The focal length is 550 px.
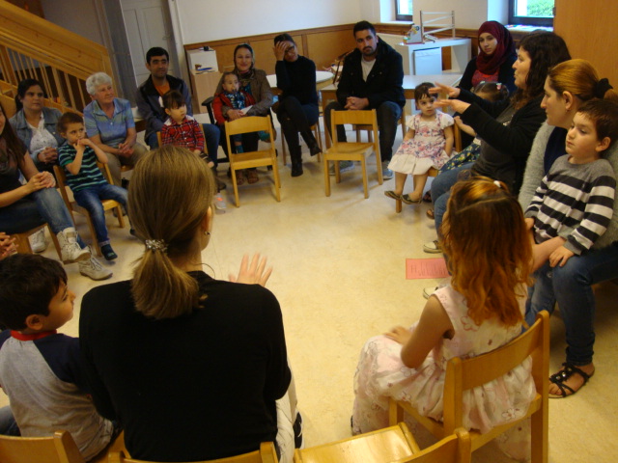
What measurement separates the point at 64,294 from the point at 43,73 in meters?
4.59

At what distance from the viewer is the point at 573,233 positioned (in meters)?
1.97

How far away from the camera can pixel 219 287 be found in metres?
1.09

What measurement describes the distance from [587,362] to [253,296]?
4.94ft

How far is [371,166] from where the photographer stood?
4.61 m

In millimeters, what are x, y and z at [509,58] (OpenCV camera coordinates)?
(1457, -1260, 3975)

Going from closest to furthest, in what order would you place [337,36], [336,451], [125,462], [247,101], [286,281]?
[125,462] < [336,451] < [286,281] < [247,101] < [337,36]

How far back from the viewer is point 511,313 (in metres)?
1.38

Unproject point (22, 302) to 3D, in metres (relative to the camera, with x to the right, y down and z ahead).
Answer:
(-0.74, 0.18, 1.42)

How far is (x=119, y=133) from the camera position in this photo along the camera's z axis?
392 centimetres

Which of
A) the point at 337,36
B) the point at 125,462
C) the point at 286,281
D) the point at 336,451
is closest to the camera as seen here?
the point at 125,462

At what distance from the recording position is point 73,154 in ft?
11.0

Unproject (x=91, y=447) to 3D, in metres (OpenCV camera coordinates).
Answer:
(-0.57, 0.57, 1.43)

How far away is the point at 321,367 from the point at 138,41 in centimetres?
755

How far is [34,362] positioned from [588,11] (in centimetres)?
259

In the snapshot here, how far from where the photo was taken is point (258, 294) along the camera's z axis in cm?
109

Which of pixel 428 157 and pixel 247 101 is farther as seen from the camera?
pixel 247 101

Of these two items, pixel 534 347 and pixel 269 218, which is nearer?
pixel 534 347

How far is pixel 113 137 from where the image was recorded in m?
3.92

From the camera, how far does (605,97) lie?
202 cm

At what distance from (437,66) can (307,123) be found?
240 cm

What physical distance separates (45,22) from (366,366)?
5188mm
